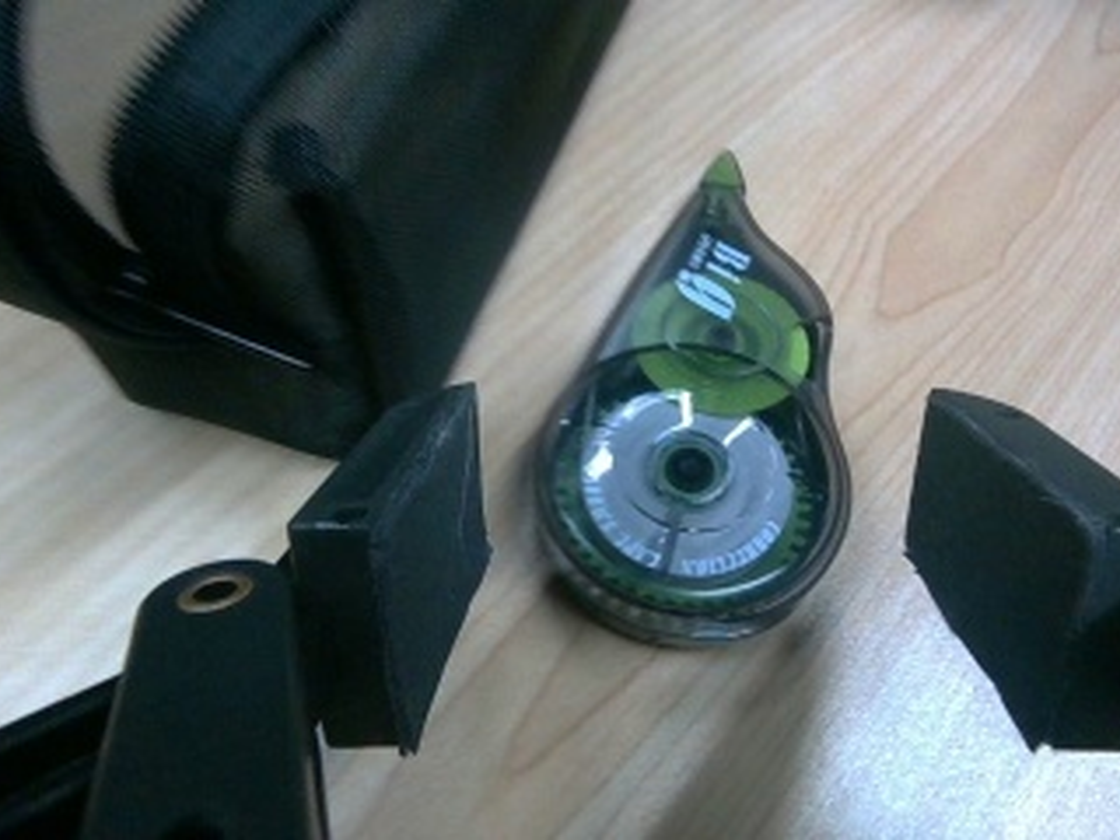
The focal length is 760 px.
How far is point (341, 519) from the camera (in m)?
0.067
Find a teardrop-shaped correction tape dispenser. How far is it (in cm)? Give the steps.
Pixel: (694, 484)
Endpoints: (601, 349), (848, 495)
Span in the image = sqrt((848 - 601)^2 + (495 - 349)^2) = 287 px
Physical span ≈ 4.7 cm
Distance = focal length * physical span / span in the image = 760 * 4.7 / 287 = 12.4 cm
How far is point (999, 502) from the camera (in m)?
0.080
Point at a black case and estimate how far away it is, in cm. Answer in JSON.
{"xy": [337, 131], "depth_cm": 8.7}
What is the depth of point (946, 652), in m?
0.120
